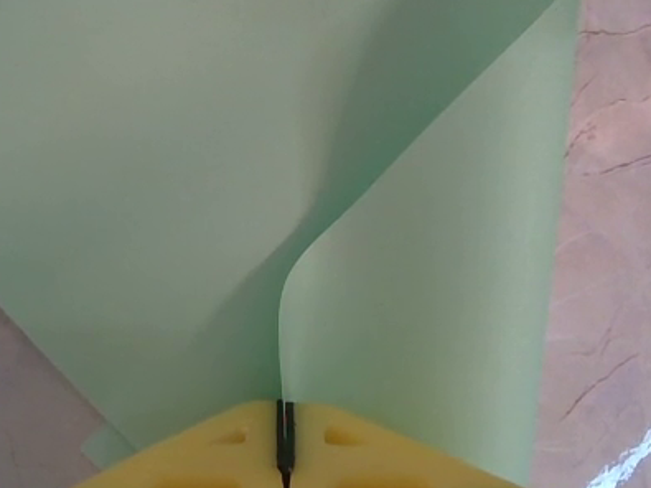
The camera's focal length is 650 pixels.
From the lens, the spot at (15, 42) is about 8 cm away.
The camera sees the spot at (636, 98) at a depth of 12 cm.
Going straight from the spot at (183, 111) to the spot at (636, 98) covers 8 cm.
